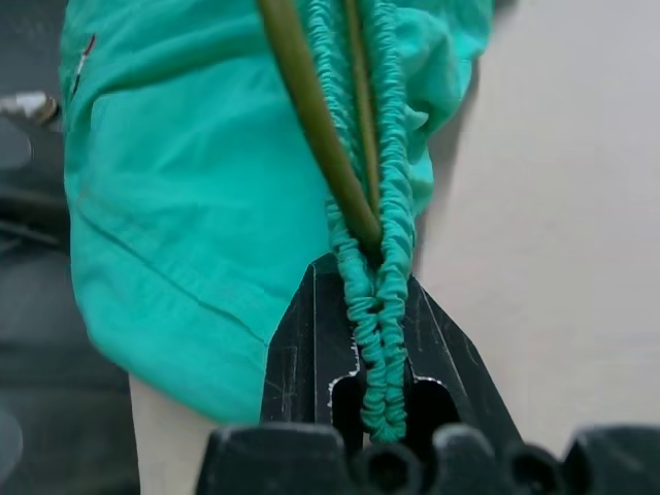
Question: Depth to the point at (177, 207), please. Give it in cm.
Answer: 15.3 centimetres

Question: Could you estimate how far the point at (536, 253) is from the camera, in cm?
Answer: 18.0 centimetres

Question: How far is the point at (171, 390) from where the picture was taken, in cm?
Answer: 14.6 centimetres

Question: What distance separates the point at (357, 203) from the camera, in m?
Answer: 0.065 metres

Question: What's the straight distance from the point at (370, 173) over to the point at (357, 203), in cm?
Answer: 0.9 centimetres

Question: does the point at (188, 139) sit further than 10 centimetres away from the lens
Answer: Yep

